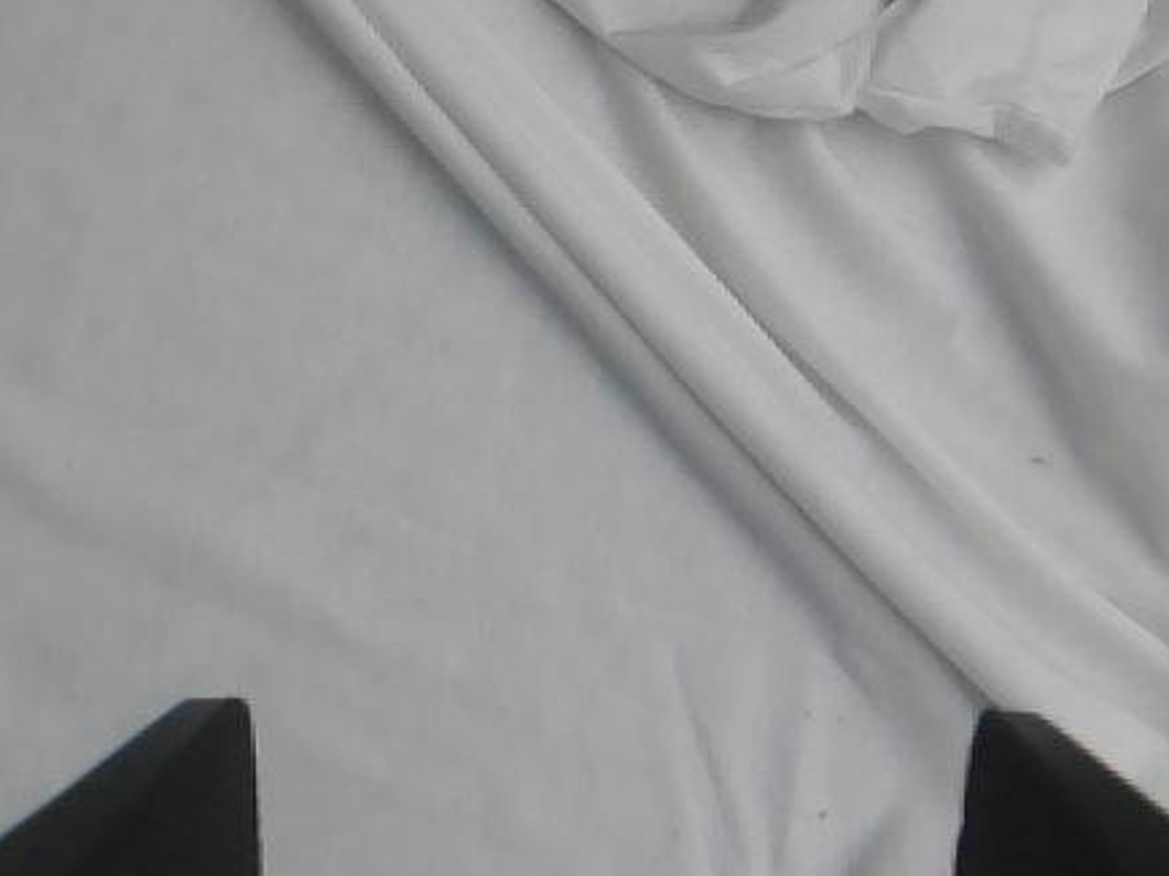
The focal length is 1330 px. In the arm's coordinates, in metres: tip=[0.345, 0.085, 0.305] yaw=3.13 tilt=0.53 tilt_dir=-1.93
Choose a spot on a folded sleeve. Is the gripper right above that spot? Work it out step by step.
Folded sleeve: pixel (900, 14)
Spot straight below the gripper: (424, 683)
Gap right in the image ~ 0.125 m
Gap up in the image ~ 0.187 m
Image right, in the arm's axes = (cos(yaw), sin(yaw)) = (cos(3.13), sin(3.13)) = (-1.000, 0.012)
Image up, in the arm's axes = (-sin(yaw), cos(yaw)) = (-0.012, -1.000)
Move = gap right * image right + gap up * image up = 0.125 * (-1.000, 0.012) + 0.187 * (-0.012, -1.000) = (-0.127, -0.185) m
Goal = tip + move = (0.345, 0.085) + (-0.127, -0.185) = (0.218, -0.100) m
Length of the move = sqrt((-0.127)**2 + (-0.185)**2) = 0.224 m
Lined up (within 0.02 m)? 0.224 >= 0.02, so no
